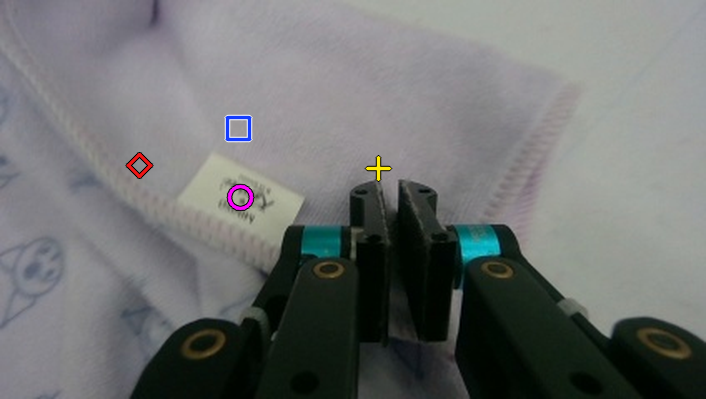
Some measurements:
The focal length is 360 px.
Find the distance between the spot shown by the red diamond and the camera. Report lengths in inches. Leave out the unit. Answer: 5.0
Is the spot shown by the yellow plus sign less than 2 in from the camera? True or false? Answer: false
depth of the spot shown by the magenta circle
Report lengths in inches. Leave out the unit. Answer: 4.6
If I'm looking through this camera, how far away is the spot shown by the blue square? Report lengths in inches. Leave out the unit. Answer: 5.2
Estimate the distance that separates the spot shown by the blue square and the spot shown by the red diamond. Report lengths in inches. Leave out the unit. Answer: 1.4
